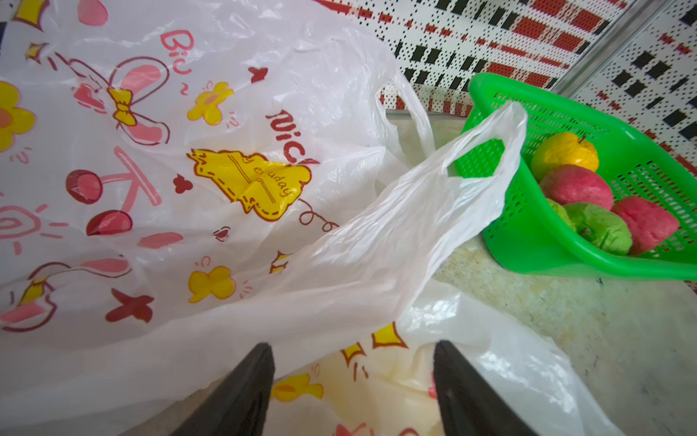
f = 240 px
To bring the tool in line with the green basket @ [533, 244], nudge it right.
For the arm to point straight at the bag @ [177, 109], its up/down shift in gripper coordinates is 0.072 m up.
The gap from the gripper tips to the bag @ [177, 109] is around 0.190 m.
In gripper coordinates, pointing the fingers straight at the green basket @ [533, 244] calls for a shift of 0.174 m to the right and 0.040 m down.
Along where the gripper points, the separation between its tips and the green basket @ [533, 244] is 0.134 m.
